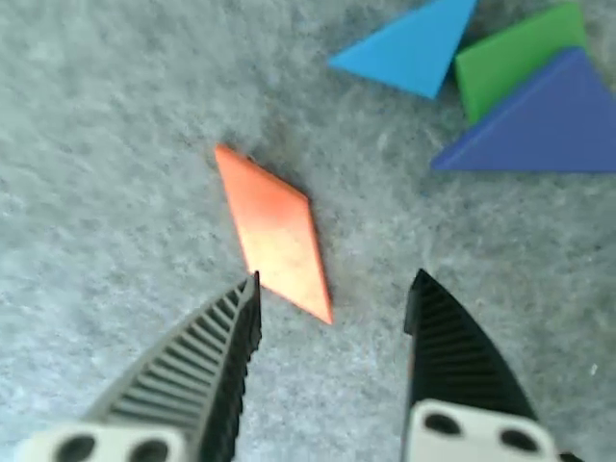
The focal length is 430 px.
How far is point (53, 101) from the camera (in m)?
0.14
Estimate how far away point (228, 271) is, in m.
0.16
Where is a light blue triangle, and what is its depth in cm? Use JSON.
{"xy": [413, 48], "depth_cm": 12.2}
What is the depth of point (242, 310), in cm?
11.1
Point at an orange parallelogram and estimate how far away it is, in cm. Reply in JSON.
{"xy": [273, 232], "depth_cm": 14.8}
